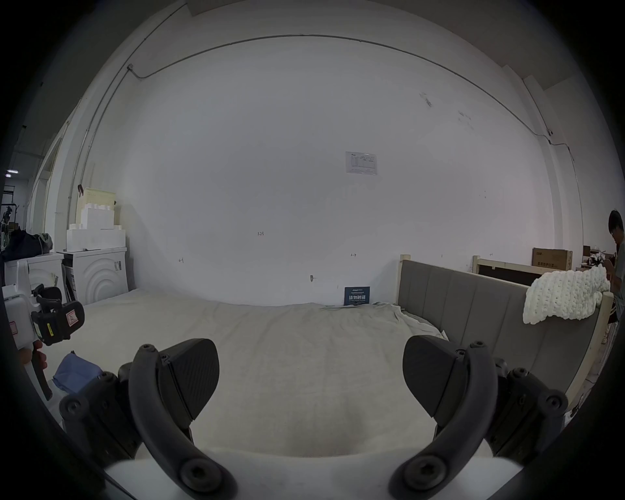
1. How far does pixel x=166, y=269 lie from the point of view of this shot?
116.4 centimetres.
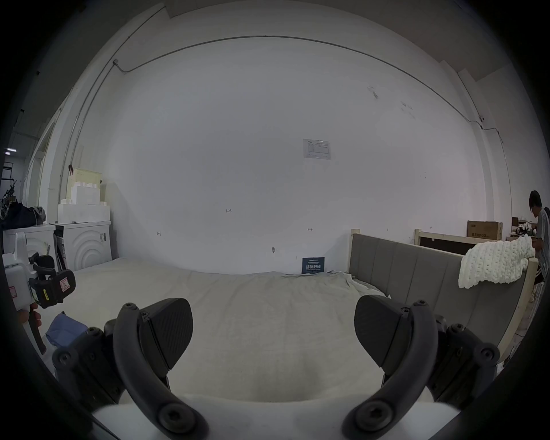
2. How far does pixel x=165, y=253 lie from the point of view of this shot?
117.0 centimetres.
